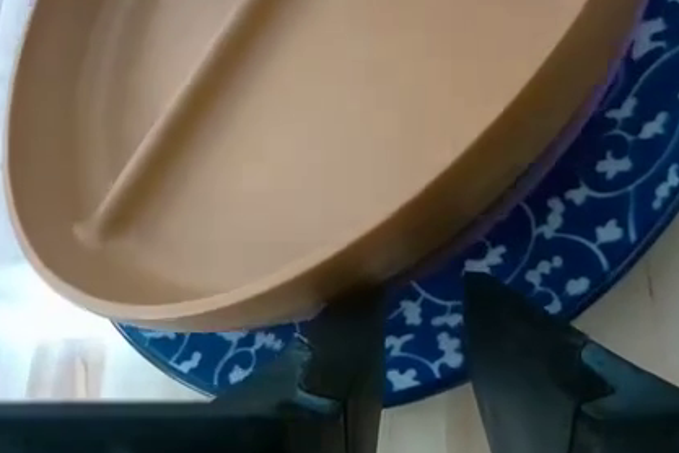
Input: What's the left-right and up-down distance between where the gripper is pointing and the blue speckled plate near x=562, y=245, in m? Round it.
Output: right: 0.03 m / up: 0.01 m
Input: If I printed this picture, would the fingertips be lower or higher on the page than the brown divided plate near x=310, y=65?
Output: lower
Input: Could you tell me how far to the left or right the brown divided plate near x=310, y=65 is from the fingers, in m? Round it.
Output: left: 0.03 m
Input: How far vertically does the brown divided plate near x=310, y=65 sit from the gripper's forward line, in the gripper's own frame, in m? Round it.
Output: up: 0.04 m
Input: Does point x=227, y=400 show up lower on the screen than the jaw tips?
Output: yes
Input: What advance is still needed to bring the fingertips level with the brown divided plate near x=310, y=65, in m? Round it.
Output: 0.03 m
